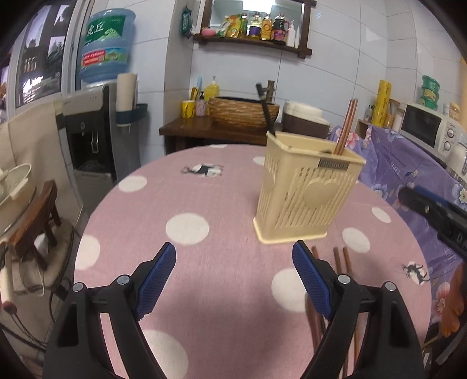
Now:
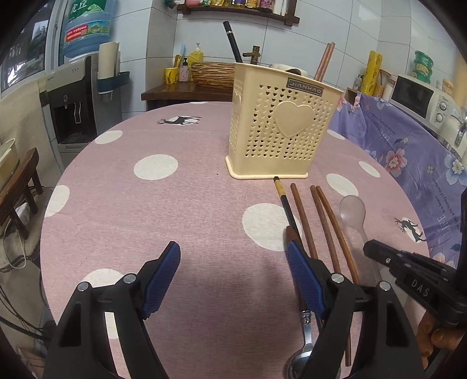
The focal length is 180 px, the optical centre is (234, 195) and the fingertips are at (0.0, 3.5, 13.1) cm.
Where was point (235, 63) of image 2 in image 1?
[269, 136]
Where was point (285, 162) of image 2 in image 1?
[308, 228]
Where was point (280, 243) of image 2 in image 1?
[302, 305]
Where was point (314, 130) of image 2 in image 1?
[336, 200]
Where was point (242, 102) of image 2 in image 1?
[276, 181]
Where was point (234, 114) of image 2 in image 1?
[266, 187]
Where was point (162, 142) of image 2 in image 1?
[189, 198]
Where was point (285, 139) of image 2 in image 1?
[311, 210]
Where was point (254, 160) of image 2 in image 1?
[282, 229]
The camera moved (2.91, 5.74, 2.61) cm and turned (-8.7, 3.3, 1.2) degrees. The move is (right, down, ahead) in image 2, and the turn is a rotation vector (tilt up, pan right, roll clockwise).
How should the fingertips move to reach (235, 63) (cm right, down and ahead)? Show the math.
Same point in image 1: (269, 136)
Lens distortion: too large to triangulate
Estimated depth ≈ 18.0 cm
Right of the camera ≈ 0.2 cm
Down from the camera ≈ -16.6 cm
Offset = (right, down, depth) − fingertips = (0.2, -16.6, 18.0) − (0.0, 3.5, 13.1) = (0.2, -20.1, 4.9) cm
Is that point where the fingertips would close? no
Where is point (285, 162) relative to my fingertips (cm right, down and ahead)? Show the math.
Same point in image 1: (308, 228)
Lens distortion: too large to triangulate
Estimated depth ≈ 25.3 cm
Right of the camera ≈ 7.6 cm
Down from the camera ≈ -4.9 cm
Offset = (right, down, depth) − fingertips = (7.6, -4.9, 25.3) − (0.0, 3.5, 13.1) = (7.6, -8.4, 12.2) cm
Is that point where the fingertips would close? no
